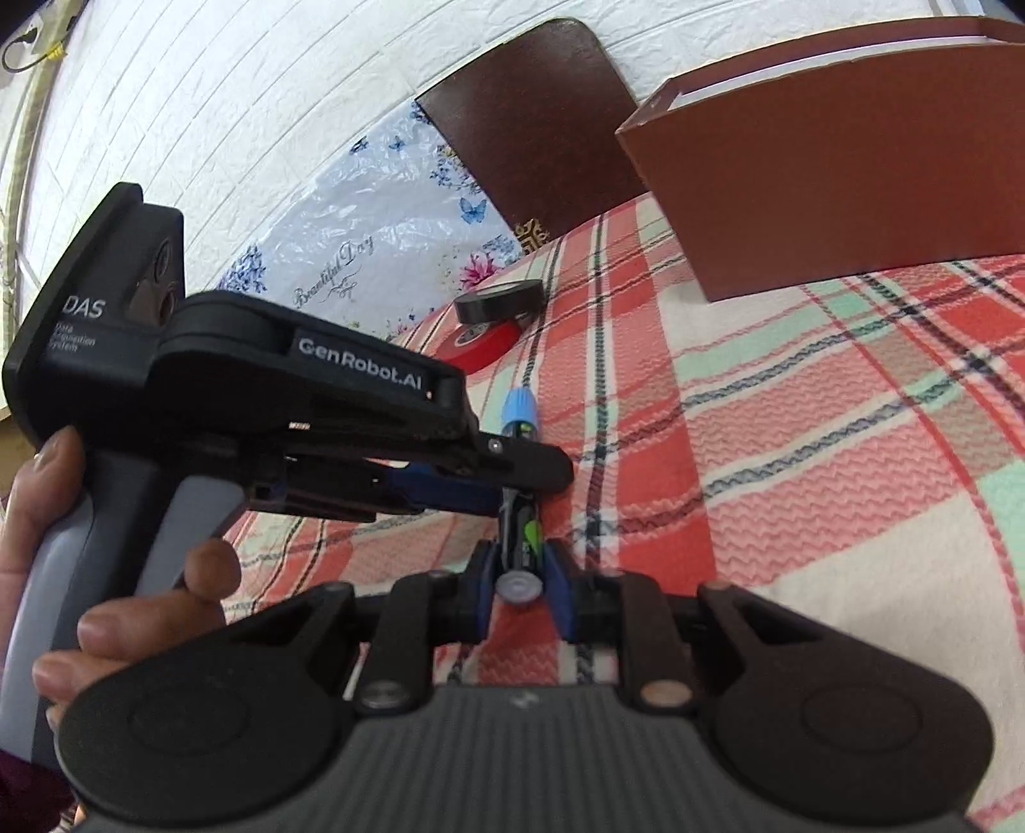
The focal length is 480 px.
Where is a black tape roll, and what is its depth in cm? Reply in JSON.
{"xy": [500, 302], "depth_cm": 34.5}
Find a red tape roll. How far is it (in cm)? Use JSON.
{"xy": [471, 348], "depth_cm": 35.0}
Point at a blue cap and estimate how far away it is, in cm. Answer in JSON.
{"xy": [517, 409], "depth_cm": 22.7}
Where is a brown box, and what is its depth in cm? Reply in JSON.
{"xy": [888, 160], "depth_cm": 12.7}
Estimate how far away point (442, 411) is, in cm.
11.7
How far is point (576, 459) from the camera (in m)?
0.20
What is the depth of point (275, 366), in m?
0.09
